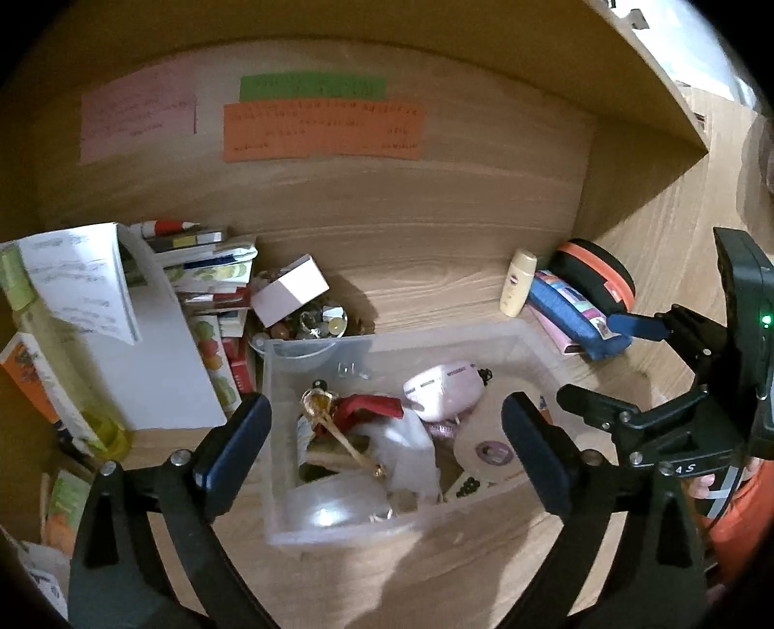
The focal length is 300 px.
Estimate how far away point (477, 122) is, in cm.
28.9
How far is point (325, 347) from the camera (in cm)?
24.8
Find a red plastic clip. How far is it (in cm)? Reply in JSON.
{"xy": [369, 409], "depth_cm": 18.0}
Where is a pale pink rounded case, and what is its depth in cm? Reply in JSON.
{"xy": [447, 387], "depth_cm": 20.2}
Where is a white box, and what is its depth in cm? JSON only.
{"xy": [290, 290], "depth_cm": 25.7}
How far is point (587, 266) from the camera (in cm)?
35.6
